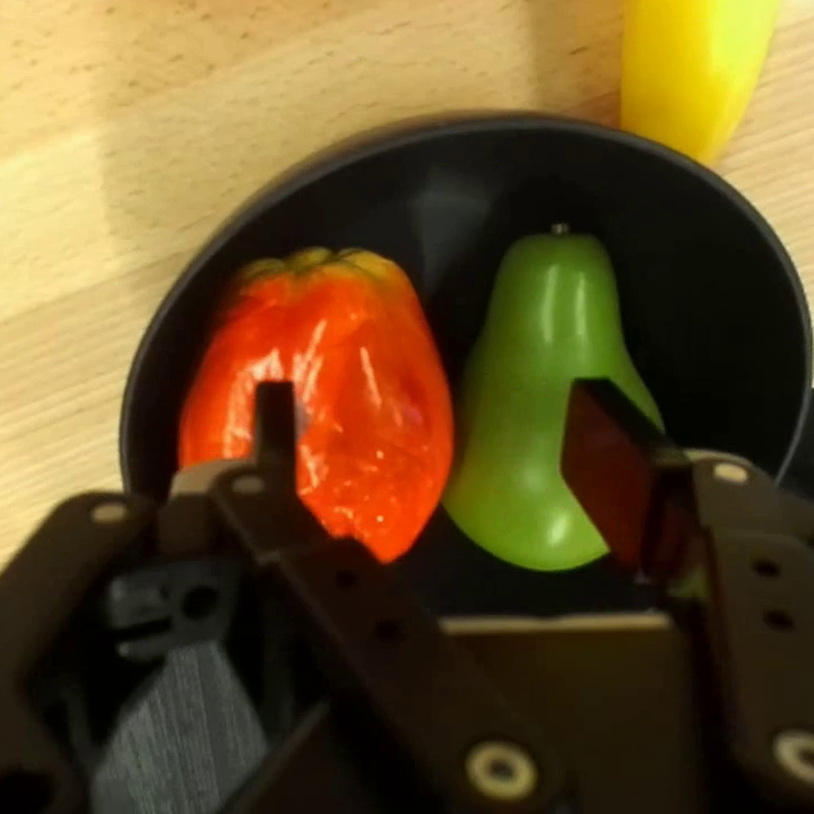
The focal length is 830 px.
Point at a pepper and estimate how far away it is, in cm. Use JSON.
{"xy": [319, 323], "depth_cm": 19.8}
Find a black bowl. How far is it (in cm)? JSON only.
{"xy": [440, 188], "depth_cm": 23.0}
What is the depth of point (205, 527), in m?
0.118
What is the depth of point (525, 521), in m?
0.226
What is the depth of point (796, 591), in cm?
9.1
